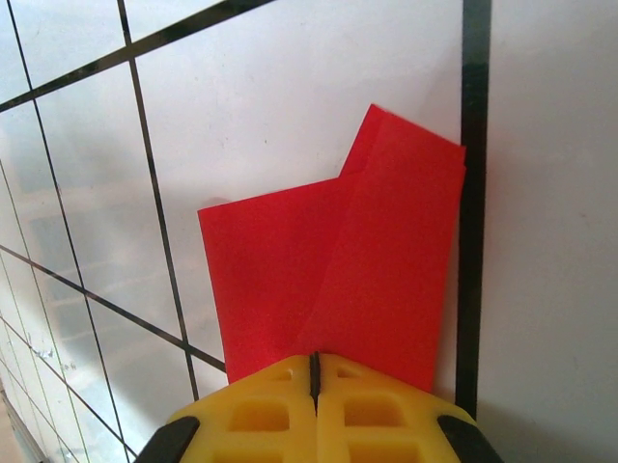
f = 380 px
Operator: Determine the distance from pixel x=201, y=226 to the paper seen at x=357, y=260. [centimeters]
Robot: 5.4 centimeters.
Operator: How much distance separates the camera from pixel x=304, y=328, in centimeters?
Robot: 8.4 centimeters.
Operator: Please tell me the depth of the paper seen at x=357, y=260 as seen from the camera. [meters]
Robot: 0.071 meters.
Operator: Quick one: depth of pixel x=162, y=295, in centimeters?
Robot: 14.1 centimeters.
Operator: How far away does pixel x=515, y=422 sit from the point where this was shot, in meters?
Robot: 0.065 meters.
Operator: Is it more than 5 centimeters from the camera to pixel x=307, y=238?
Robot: Yes.
